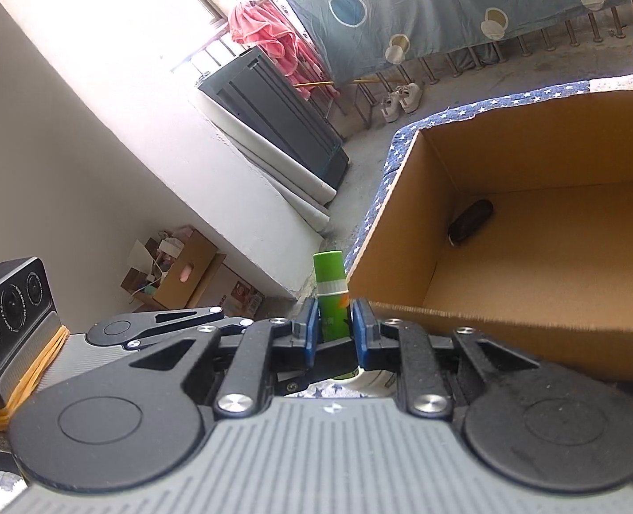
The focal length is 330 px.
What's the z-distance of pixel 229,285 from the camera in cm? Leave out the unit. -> 135.3
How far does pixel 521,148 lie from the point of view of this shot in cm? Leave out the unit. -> 28.4
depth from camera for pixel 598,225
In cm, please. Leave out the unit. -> 23.6
